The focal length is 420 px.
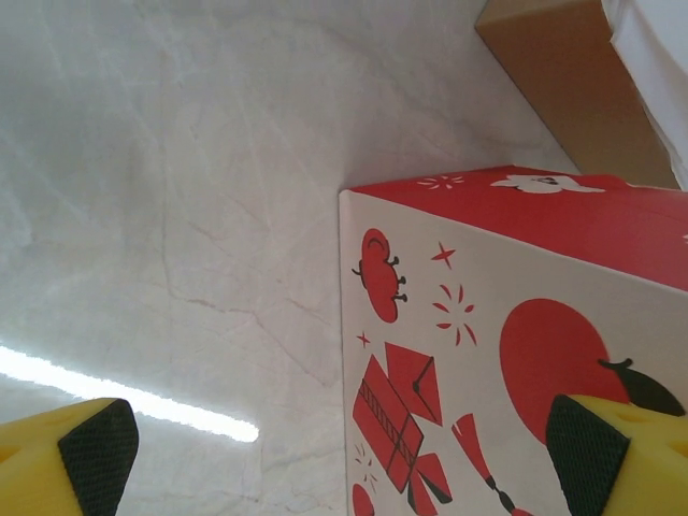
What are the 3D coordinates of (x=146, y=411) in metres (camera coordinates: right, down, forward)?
(-0.077, 0.061, 0.170)

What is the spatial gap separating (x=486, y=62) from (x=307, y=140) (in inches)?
4.03

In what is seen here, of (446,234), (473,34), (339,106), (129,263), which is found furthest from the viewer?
(473,34)

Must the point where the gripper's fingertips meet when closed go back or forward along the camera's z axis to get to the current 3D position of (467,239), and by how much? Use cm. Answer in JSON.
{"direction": "forward", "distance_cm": 2.8}

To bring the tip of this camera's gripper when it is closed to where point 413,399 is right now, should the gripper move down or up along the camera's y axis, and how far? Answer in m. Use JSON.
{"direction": "down", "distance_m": 0.019}

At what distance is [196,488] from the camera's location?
7.52 inches

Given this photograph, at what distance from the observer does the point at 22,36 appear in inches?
4.72

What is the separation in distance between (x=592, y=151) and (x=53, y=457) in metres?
0.267

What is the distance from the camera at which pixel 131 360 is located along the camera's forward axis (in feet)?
0.528

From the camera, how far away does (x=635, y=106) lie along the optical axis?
0.182 meters

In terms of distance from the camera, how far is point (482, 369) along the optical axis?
0.414 feet

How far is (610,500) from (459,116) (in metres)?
0.173

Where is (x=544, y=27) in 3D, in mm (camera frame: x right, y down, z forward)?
(85, -95, 171)

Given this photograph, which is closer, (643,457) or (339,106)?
(643,457)

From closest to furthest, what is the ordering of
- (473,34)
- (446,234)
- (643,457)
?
(643,457)
(446,234)
(473,34)

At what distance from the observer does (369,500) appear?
0.216m

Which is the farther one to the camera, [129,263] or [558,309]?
[129,263]

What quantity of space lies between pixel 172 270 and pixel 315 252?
0.060 metres

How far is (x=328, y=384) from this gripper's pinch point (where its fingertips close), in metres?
0.123

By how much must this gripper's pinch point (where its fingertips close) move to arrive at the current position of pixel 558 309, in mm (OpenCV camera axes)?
(51, -24, 6)

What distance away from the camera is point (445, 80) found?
195 millimetres

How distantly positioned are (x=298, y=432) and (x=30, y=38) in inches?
7.44

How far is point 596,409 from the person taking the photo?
0.080 metres

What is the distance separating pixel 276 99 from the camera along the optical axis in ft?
0.525

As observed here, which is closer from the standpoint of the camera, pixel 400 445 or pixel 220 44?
pixel 220 44

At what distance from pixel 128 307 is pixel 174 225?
0.035 metres

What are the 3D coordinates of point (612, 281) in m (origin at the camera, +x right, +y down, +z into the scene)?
(0.056, 0.004, 0.086)
